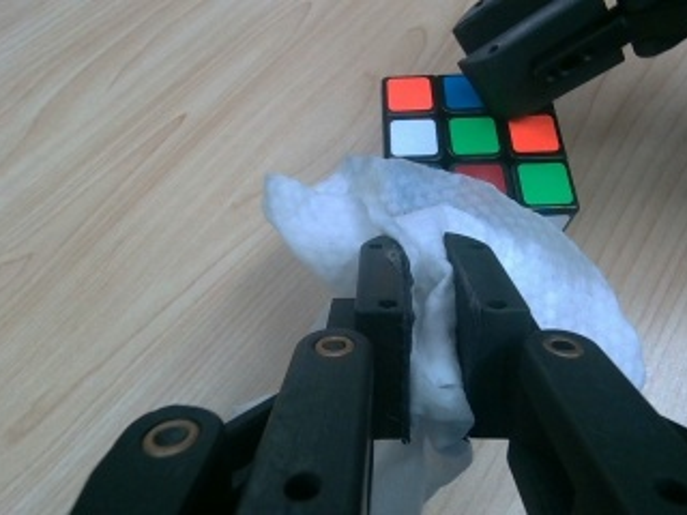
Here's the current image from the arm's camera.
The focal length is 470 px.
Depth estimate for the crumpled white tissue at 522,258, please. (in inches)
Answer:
Estimated at 3.8 in.
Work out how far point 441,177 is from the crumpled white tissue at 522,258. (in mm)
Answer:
Roughly 28 mm.
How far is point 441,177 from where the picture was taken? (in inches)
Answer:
It's 4.3 in away.
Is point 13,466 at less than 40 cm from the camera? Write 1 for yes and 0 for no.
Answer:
1
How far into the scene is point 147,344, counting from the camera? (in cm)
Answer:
It's roughly 18.2 cm from the lens.
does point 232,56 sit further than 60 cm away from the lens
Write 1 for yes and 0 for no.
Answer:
0
